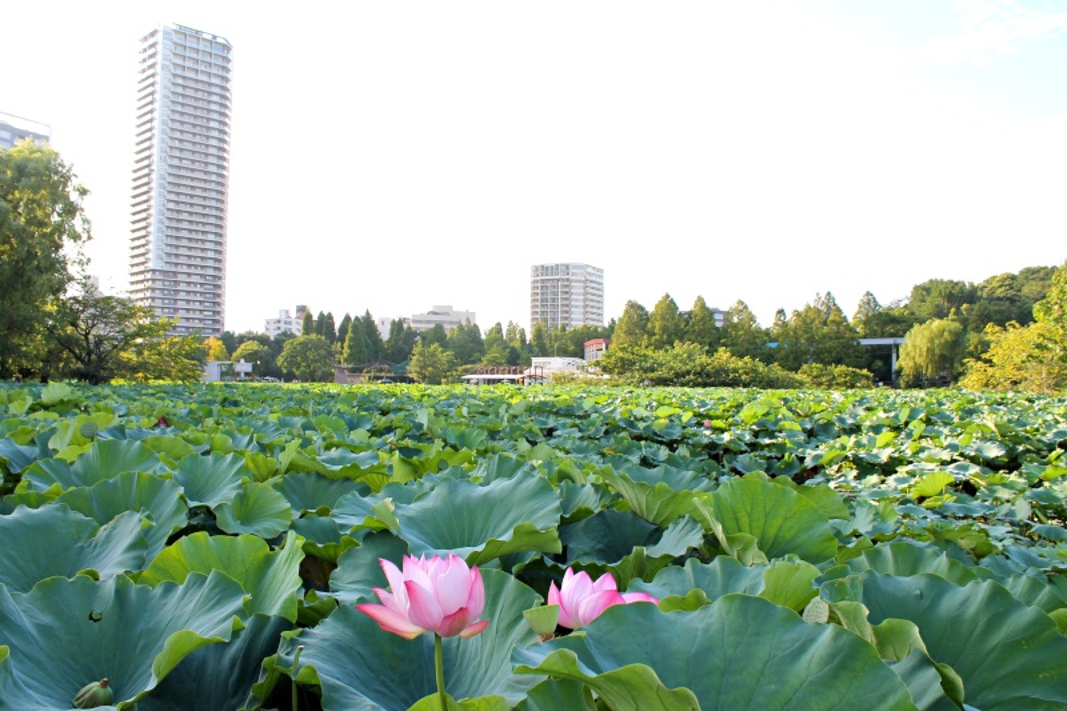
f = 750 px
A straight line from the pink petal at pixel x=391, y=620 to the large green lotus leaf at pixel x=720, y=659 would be fifty centimetres long.
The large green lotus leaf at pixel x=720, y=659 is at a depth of one hundred twelve centimetres.
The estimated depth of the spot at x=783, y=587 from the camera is one hundred twenty-two centimetres.
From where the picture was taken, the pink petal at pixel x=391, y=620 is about one hundred fourteen centimetres away.
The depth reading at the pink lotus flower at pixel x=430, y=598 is one hundred fourteen centimetres.
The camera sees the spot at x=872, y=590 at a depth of one hundred twenty-three centimetres.
